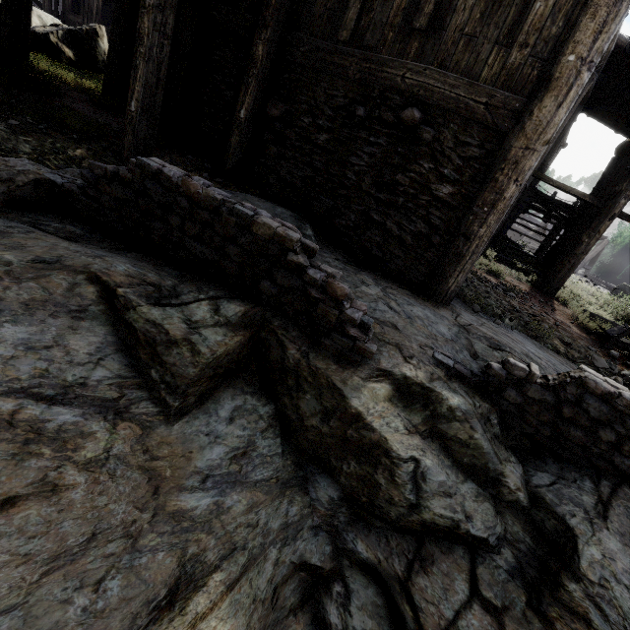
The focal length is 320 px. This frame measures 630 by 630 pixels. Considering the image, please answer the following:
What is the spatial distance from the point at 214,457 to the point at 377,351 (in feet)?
6.01

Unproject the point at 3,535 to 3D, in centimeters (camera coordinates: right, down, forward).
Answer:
(-164, 116, 166)

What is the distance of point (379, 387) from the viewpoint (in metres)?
3.04

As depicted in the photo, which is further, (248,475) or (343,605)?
(343,605)

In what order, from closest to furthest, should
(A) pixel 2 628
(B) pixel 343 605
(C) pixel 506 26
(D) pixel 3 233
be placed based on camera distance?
(A) pixel 2 628 < (D) pixel 3 233 < (B) pixel 343 605 < (C) pixel 506 26

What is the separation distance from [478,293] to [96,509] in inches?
267

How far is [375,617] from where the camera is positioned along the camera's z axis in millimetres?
2898

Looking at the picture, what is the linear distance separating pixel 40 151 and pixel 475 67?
6.13m

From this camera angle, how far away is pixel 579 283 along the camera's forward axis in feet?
44.7

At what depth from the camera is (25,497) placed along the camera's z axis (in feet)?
5.83

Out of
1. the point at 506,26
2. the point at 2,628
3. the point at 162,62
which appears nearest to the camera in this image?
the point at 2,628

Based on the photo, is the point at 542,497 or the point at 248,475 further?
the point at 542,497

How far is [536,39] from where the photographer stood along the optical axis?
4.02 m

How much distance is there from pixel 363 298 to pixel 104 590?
3589 millimetres

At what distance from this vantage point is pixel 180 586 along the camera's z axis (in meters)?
2.06

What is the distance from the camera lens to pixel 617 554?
8.71ft

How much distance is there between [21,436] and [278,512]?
6.44 ft

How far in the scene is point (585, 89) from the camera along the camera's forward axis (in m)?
7.37

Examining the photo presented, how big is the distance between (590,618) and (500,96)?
572 cm

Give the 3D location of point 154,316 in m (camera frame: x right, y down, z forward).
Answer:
(-1.29, 0.01, 2.53)

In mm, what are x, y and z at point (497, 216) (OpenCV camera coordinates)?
(2647, -1434, 4566)

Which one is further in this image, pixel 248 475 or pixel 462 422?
pixel 462 422

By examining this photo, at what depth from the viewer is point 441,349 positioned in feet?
12.4
